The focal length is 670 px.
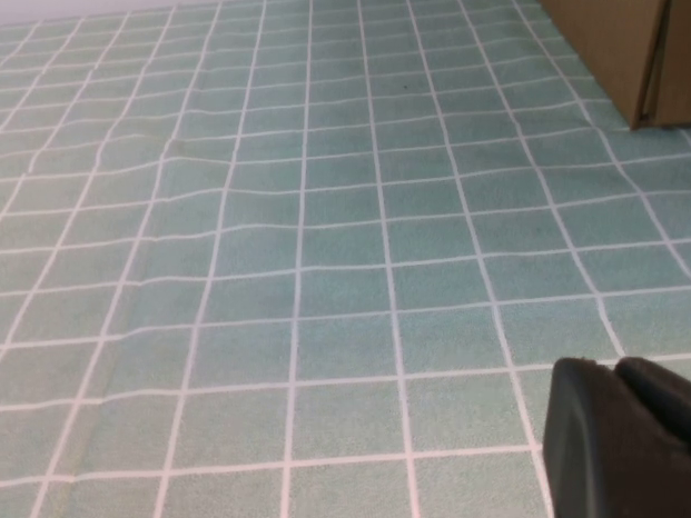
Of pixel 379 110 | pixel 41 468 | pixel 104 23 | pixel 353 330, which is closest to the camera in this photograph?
pixel 41 468

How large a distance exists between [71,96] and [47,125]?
45 millimetres

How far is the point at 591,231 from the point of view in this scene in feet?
1.114

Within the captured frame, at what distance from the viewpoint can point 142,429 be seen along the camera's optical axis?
0.887ft

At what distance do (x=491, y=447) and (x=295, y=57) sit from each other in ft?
1.239

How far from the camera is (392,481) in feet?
0.798

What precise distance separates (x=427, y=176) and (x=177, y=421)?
0.201 m

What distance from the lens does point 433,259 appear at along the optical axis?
333mm

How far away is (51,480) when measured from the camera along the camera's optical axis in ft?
0.841

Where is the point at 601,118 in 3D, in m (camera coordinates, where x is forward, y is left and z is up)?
(0.421, -0.158, 0.087)

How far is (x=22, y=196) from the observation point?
0.414 m

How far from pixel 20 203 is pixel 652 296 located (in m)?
0.351

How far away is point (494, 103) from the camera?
1.467 feet

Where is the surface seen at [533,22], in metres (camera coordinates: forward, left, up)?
(0.543, -0.149, 0.188)

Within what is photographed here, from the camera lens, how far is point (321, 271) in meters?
0.334

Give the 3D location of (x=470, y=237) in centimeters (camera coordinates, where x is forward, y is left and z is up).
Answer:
(34.5, -6.4, 1.1)

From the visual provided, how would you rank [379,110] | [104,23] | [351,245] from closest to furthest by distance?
1. [351,245]
2. [379,110]
3. [104,23]

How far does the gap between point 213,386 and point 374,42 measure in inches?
13.88

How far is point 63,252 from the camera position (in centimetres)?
36.5

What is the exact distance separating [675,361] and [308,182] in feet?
0.705

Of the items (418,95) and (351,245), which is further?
(418,95)

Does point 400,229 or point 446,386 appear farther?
point 400,229
